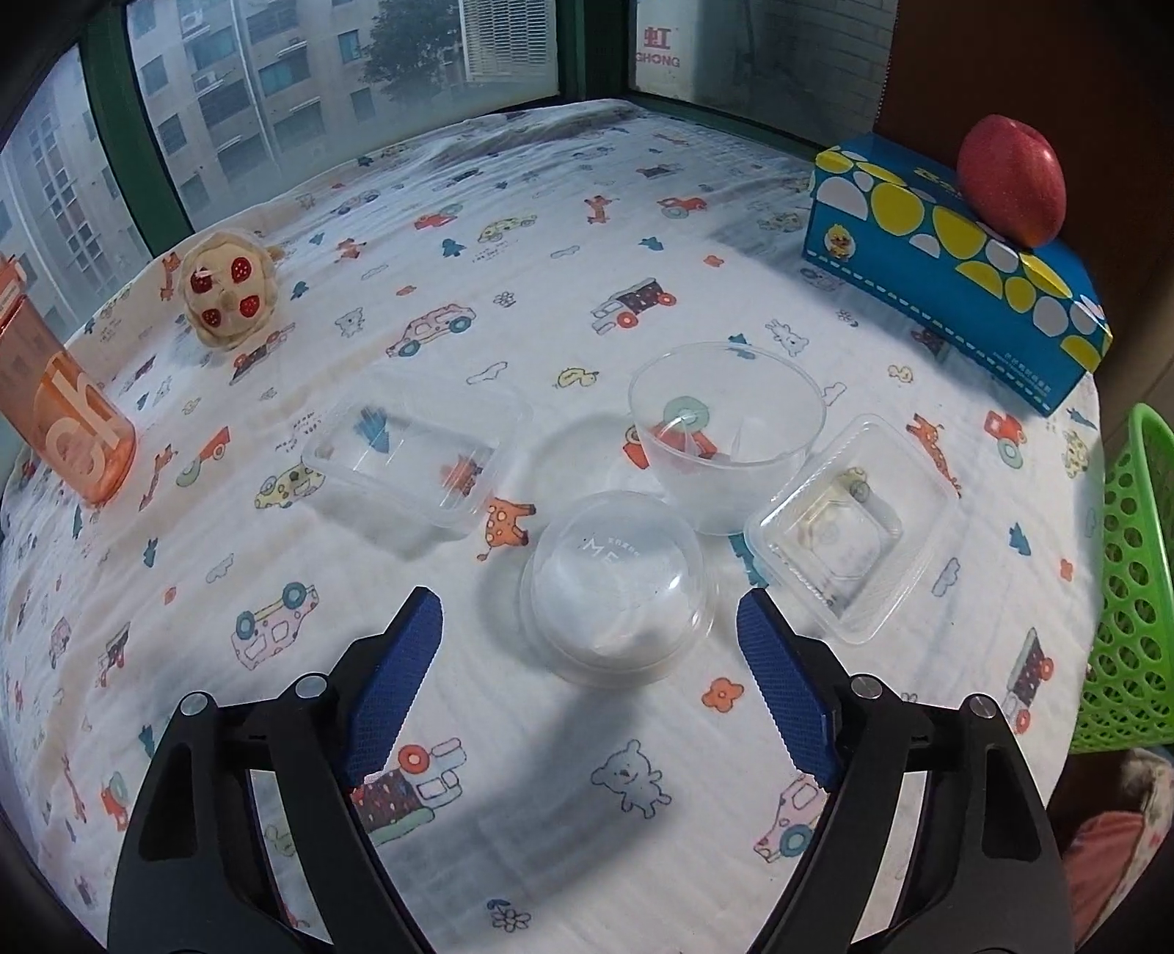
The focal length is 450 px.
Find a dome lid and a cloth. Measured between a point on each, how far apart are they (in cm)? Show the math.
Dome lid: pixel (617, 588), depth ≈ 15.8 cm
Cloth: pixel (514, 845), depth ≈ 10.9 cm
Offset in the image plane ≈ 8.7 cm
Depth offset = 15.8 − 10.9 = 4.9 cm
Total distance = √(offset in the image plane² + depth offset²) = √(8.7² + 4.9²) = 10.0 cm
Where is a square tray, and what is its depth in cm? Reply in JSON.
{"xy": [852, 529], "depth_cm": 16.4}
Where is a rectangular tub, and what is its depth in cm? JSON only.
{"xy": [419, 456], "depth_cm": 19.1}
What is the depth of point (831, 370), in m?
0.211
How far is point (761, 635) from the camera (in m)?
0.100
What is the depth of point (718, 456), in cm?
18.4
